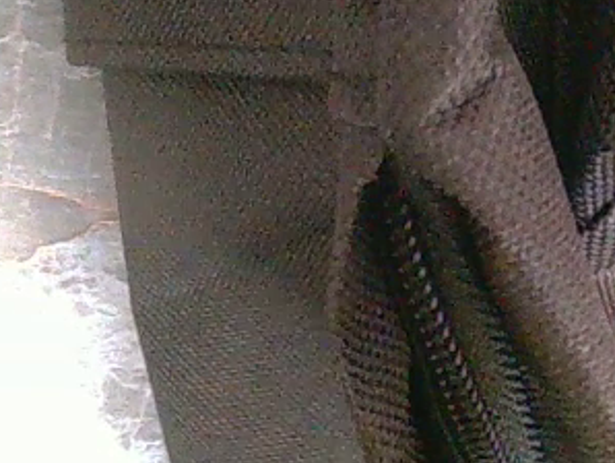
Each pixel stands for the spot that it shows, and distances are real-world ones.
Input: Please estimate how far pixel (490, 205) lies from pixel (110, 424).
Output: 15.0 cm
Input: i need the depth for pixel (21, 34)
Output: 17.2 cm
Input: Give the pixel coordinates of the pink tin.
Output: No pink tin in this image
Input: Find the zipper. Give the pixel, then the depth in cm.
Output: (438, 335), 8.5 cm
